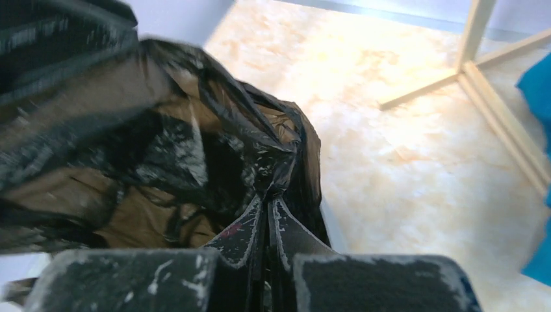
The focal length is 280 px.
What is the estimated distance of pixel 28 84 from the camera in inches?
6.06

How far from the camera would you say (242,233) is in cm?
8.9

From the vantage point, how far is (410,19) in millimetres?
539

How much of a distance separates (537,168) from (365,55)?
0.33 meters

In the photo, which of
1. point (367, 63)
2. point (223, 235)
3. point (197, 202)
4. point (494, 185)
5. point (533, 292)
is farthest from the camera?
point (367, 63)

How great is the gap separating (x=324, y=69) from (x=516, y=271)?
443 millimetres

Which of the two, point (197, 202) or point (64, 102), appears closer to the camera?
point (64, 102)

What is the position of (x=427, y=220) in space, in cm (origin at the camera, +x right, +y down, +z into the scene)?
(22.5, 9.2, 41.2)

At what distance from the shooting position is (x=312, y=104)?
55.3cm

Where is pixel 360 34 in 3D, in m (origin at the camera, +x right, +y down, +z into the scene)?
(0.174, -0.252, 0.569)

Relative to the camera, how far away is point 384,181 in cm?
45.3

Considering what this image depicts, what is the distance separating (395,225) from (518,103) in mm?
259

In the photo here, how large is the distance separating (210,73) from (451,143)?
408mm

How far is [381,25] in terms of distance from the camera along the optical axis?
0.56 meters

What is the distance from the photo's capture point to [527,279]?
350 mm

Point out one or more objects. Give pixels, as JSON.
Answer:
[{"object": "bag", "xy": [149, 149]}]

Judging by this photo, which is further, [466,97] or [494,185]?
[466,97]

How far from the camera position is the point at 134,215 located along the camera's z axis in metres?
0.24
